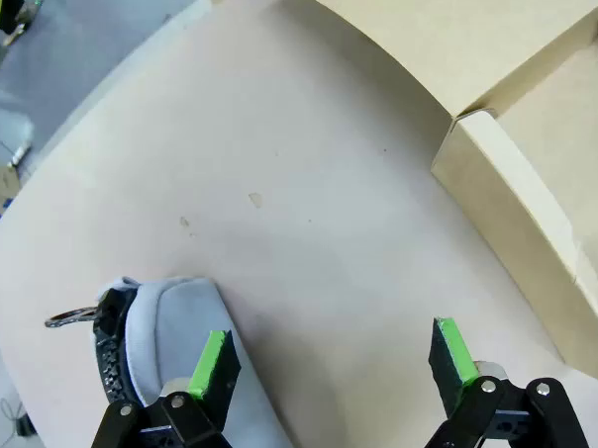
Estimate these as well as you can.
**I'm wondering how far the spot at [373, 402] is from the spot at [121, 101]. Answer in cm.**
33.5

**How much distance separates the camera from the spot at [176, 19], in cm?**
124.8

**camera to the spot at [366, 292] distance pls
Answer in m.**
0.235

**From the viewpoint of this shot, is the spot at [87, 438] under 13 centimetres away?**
No.

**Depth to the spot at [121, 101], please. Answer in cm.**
30.0

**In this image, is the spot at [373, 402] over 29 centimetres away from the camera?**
No.

